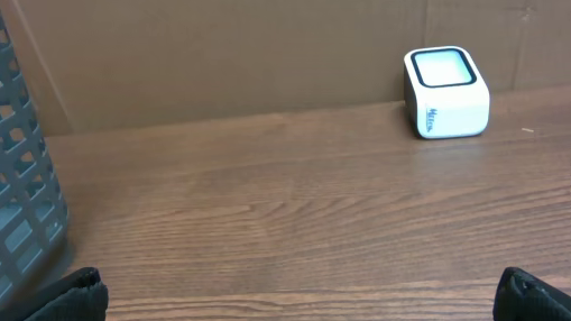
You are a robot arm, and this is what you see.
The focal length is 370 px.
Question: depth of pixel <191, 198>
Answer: 17.3 inches

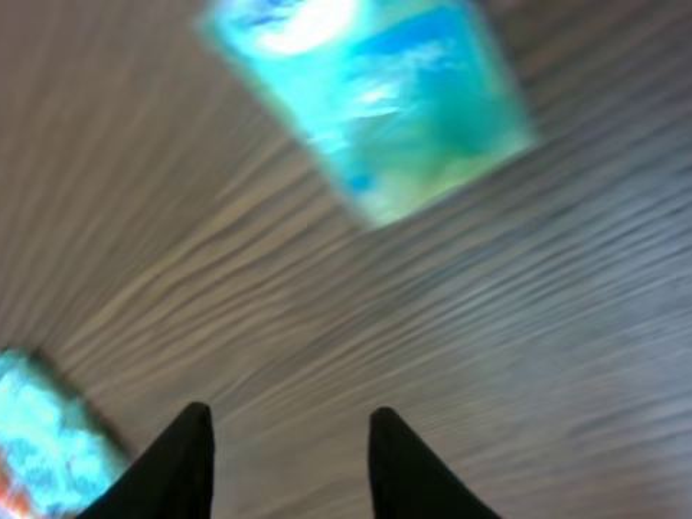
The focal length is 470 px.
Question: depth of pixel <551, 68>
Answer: 5.2 inches

